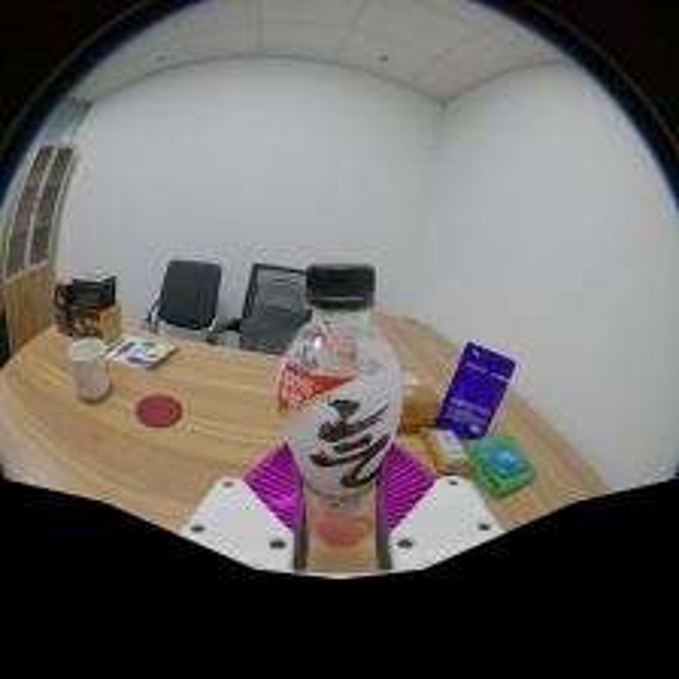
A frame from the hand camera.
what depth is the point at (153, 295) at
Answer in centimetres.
151.1 centimetres
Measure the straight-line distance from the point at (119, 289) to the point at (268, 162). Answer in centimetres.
141.2 centimetres
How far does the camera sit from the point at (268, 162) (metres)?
1.377 metres
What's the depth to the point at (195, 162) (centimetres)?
126.2 centimetres
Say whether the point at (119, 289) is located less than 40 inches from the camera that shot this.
no
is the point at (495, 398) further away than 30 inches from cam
no
